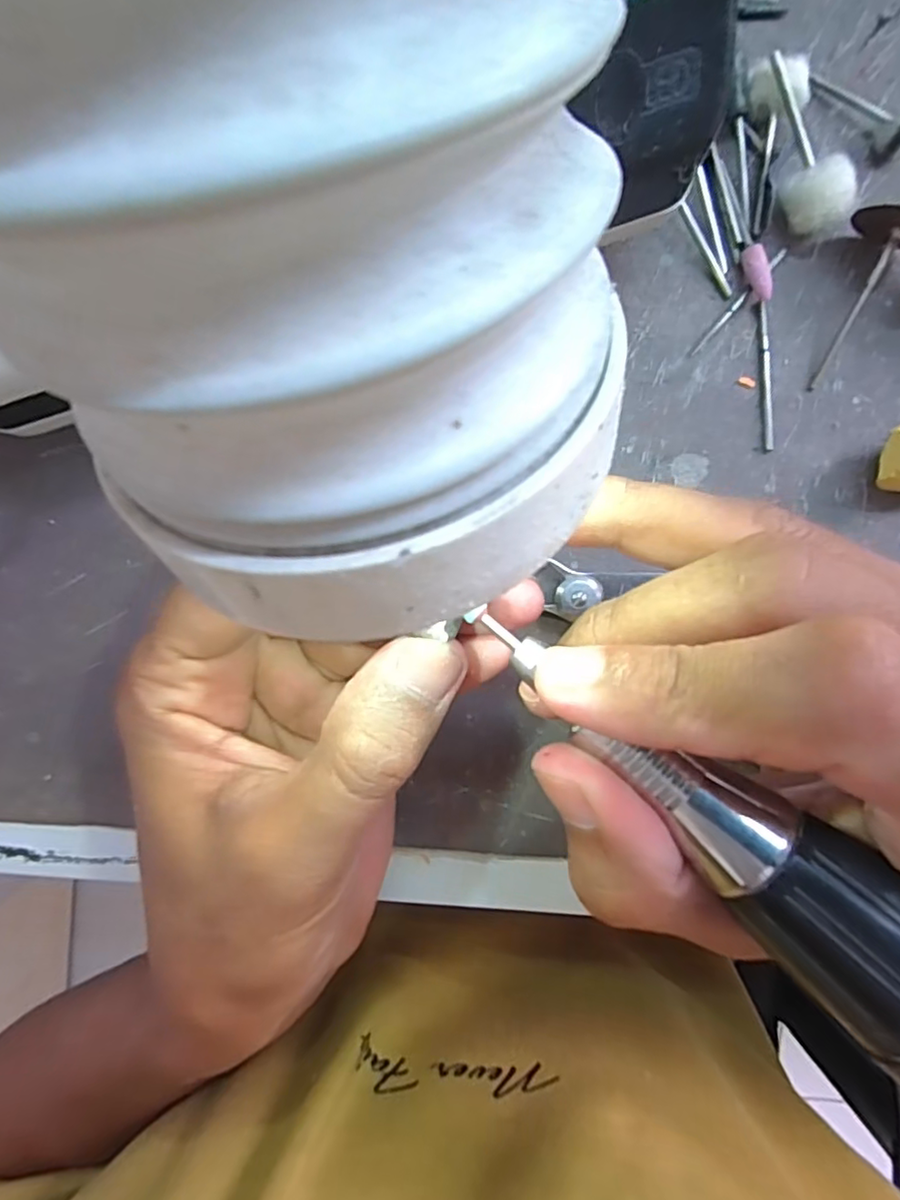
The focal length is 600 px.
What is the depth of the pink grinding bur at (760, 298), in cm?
17.9
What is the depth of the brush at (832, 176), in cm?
17.1
